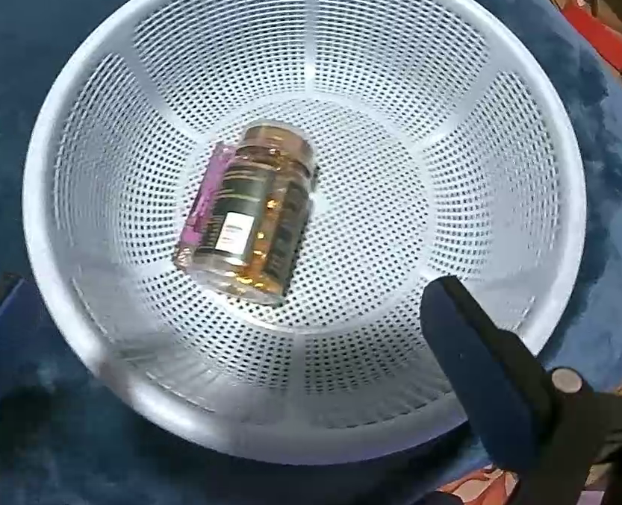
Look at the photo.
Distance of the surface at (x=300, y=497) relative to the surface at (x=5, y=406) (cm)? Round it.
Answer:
It comes to 17 cm.
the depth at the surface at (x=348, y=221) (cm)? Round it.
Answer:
The surface at (x=348, y=221) sits about 26 cm away.
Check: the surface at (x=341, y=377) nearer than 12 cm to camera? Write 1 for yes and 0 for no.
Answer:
0
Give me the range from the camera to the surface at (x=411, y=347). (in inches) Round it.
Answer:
About 9 in.
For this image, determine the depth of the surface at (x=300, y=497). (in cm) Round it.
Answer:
Roughly 22 cm.
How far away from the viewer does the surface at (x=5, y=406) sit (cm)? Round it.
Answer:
Its depth is about 21 cm.
